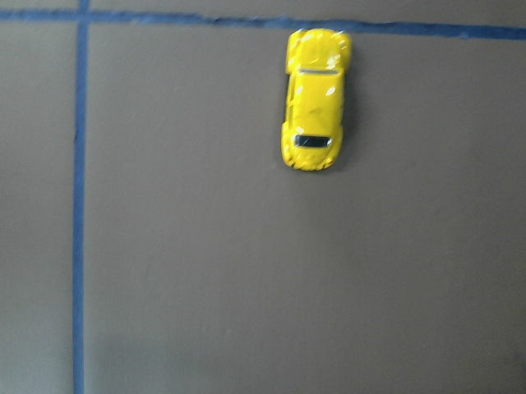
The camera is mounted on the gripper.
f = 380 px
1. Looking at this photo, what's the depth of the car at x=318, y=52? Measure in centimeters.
roughly 28.6 cm
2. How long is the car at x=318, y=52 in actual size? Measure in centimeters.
roughly 10.8 cm
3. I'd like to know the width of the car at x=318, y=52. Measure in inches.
roughly 1.7 in
